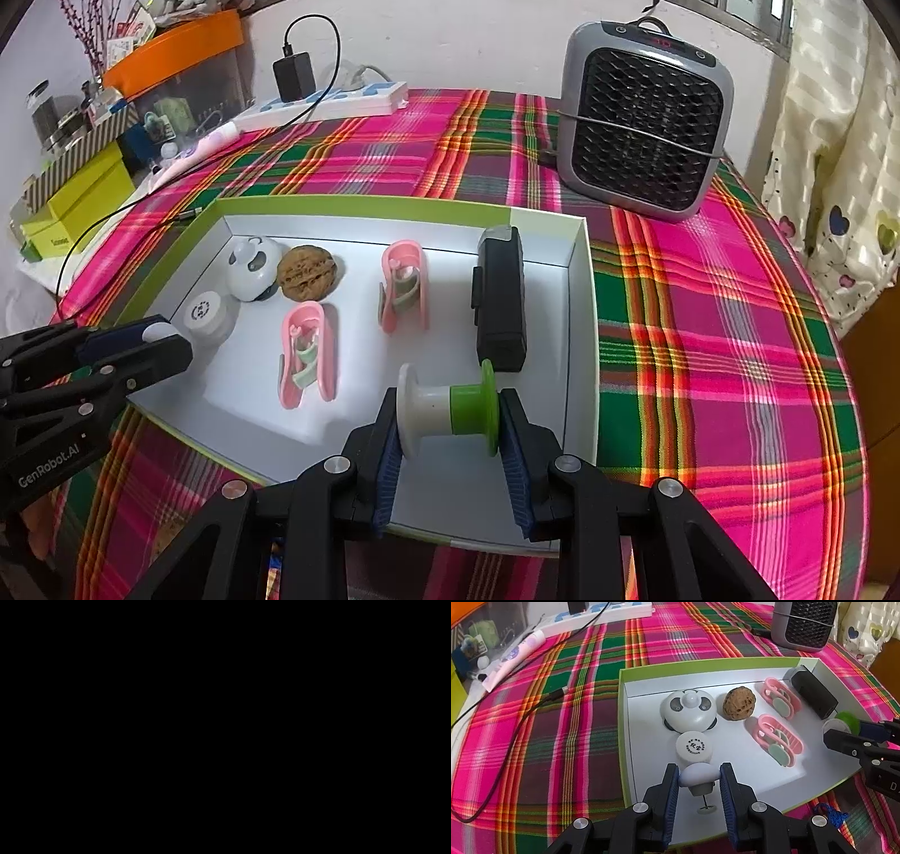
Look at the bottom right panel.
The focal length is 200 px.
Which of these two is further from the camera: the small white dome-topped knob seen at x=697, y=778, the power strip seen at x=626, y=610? the power strip
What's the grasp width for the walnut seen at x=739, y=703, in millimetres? approximately 29mm
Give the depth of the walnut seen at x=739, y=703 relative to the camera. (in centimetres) approximately 16.4cm
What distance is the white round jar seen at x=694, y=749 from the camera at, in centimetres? approximately 13.5cm
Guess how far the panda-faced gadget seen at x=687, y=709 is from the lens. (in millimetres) approximately 161mm
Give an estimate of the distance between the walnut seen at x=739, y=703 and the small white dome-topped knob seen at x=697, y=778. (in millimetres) approximately 80mm
